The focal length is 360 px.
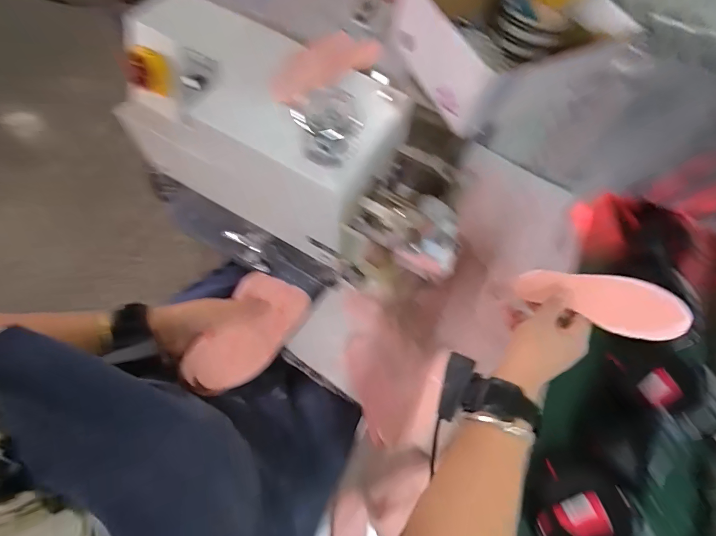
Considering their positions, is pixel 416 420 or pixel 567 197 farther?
pixel 567 197

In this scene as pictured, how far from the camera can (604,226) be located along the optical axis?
28.73 inches

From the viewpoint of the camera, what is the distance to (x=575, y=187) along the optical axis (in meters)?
0.72

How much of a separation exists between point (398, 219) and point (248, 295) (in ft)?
0.69

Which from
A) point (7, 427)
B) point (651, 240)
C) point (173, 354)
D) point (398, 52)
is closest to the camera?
point (7, 427)

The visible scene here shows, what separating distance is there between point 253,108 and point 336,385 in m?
0.40

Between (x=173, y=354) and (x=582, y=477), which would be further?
(x=582, y=477)

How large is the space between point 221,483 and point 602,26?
66.1 centimetres

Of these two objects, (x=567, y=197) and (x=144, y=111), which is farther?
(x=567, y=197)

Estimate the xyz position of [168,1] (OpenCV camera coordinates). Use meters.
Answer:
(-0.249, -0.350, 0.469)

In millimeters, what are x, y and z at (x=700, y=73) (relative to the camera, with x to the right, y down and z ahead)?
(462, -263, 483)

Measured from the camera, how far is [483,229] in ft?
2.53

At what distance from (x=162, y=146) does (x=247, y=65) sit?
0.18 metres

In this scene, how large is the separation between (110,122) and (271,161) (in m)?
1.78

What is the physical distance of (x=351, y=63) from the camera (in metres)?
0.47

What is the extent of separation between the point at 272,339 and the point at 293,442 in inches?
6.67

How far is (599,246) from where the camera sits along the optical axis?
733mm

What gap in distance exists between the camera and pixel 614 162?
0.65m

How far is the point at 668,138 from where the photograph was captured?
575 millimetres

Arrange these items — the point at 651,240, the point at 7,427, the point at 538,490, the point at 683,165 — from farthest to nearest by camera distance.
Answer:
the point at 651,240 > the point at 683,165 > the point at 538,490 > the point at 7,427

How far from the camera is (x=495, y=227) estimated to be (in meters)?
0.77

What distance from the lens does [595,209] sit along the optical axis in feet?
2.39

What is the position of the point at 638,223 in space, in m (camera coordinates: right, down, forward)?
(0.563, -0.088, 0.718)
